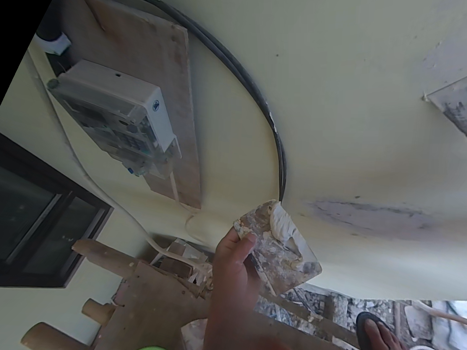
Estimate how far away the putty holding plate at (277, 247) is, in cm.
29.7
